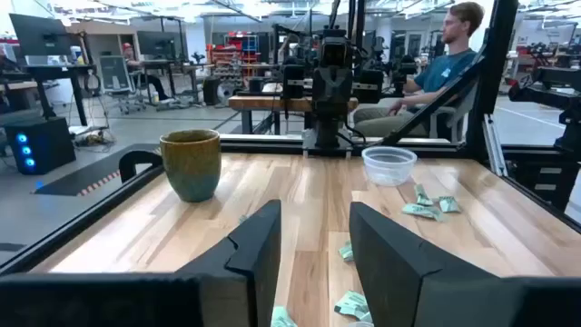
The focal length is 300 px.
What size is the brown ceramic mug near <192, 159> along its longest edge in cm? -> 13.1 centimeters
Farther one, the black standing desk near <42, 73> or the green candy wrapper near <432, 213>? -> The black standing desk
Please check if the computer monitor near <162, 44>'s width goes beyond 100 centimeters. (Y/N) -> N
